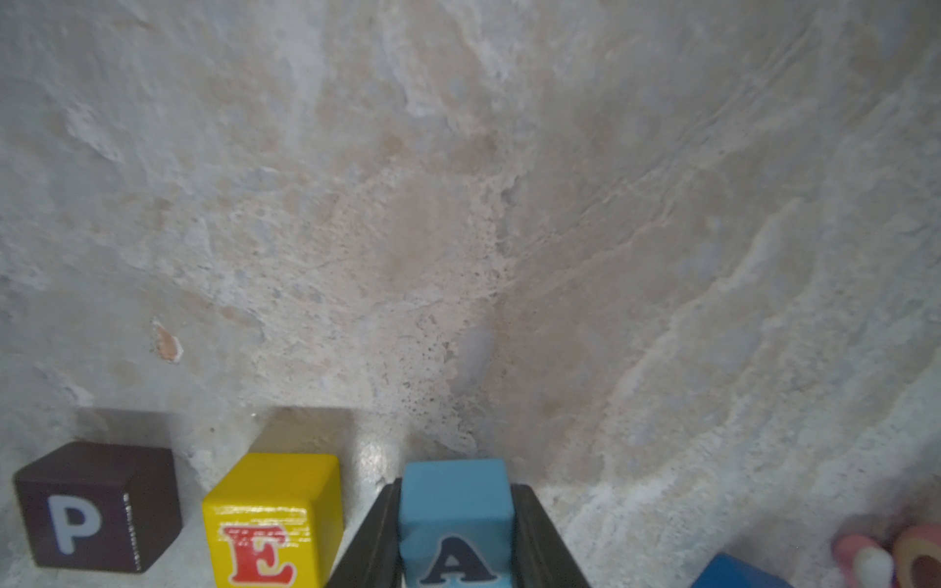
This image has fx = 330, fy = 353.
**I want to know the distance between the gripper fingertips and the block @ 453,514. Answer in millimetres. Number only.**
12

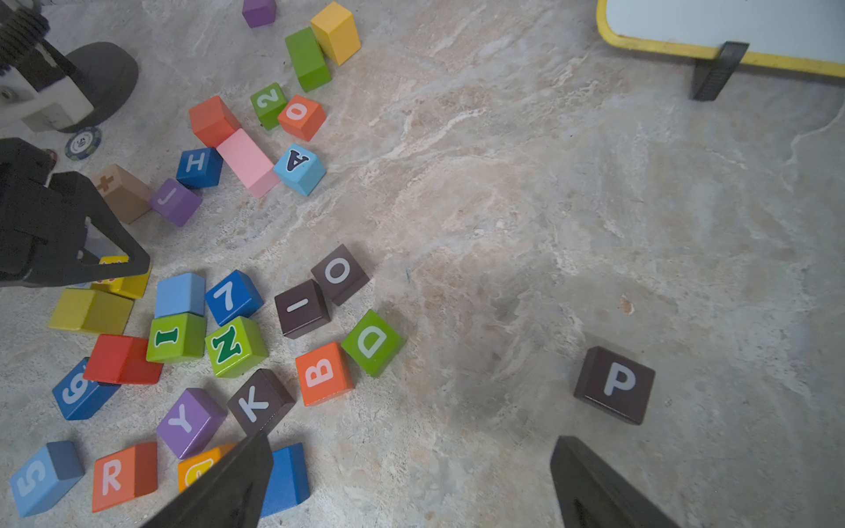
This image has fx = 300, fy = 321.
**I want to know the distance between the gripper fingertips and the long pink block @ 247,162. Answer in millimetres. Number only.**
263

